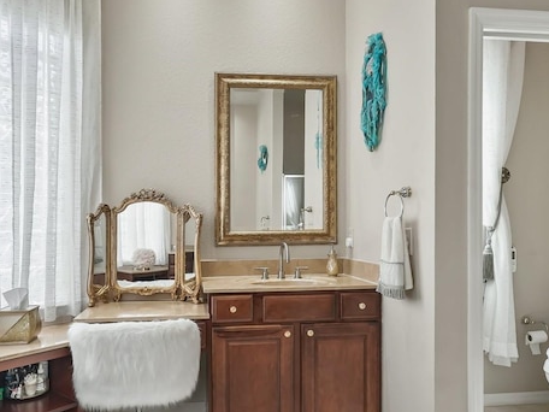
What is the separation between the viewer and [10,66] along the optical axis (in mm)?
2398

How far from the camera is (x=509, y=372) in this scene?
10.2ft

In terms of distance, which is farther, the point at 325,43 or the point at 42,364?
the point at 325,43

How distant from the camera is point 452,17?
2029mm

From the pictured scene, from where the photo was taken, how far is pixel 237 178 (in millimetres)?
3000

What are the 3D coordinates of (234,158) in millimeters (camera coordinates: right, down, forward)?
(-268, -311, 3001)

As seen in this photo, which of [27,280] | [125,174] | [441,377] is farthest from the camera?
[125,174]

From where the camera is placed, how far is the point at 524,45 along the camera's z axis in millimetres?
3060

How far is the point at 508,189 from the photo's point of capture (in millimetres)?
3102

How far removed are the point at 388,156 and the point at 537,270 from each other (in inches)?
58.0

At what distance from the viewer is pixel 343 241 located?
10.3ft

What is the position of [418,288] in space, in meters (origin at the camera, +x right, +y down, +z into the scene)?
(0.66, 0.38, 2.13)

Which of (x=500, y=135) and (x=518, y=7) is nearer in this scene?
(x=518, y=7)

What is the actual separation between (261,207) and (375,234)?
30.7 inches

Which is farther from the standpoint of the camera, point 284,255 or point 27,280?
point 284,255

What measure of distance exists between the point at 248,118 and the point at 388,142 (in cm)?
98

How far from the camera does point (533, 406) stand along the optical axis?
3.10 m

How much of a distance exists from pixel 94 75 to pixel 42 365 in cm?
171

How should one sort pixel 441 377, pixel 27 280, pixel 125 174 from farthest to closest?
pixel 125 174 > pixel 27 280 > pixel 441 377

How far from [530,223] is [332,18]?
1.90 meters

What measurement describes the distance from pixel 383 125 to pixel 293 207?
827 mm

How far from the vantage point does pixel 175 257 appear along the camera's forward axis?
2.86 meters

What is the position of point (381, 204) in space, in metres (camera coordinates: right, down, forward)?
(0.59, -0.01, 2.58)
